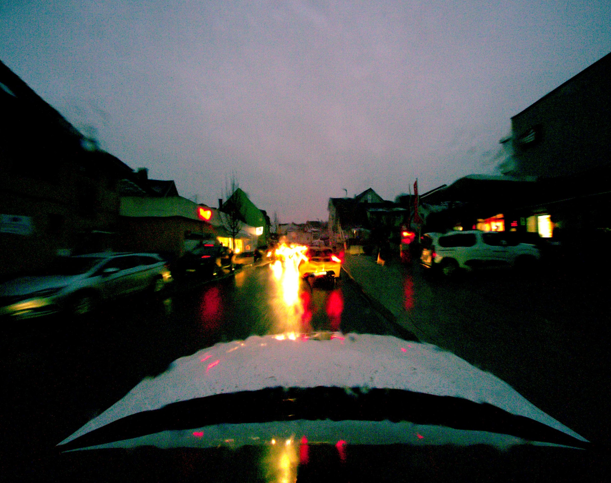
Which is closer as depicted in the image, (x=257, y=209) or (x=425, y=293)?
(x=425, y=293)

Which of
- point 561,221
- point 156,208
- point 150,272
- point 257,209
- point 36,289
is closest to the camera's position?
point 36,289

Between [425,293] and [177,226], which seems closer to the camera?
[425,293]

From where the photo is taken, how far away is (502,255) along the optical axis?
8.89 metres

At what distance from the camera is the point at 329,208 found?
6270 cm

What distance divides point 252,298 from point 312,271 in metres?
2.61

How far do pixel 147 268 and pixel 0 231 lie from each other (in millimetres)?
6668

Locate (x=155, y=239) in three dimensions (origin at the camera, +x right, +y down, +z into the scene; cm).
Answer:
(-1030, -12, 1666)

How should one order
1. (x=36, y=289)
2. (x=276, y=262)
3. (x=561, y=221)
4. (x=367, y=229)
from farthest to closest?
(x=367, y=229), (x=276, y=262), (x=561, y=221), (x=36, y=289)

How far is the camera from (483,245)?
904 cm

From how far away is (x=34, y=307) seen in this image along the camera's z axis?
506 cm

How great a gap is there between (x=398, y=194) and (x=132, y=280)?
63.4m

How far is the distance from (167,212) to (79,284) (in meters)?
12.0

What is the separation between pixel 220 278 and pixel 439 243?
10.2 metres

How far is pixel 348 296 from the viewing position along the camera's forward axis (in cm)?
664

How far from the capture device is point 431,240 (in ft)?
31.0

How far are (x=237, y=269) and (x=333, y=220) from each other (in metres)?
44.3

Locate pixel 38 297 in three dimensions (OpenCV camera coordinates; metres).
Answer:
(-5.50, 1.15, 5.09)

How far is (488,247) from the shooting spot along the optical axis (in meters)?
8.98

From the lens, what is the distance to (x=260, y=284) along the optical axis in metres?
9.24

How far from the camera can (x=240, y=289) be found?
26.7 feet

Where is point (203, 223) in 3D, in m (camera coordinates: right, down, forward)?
(-8.67, -1.51, 20.48)

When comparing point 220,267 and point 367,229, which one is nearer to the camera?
point 220,267
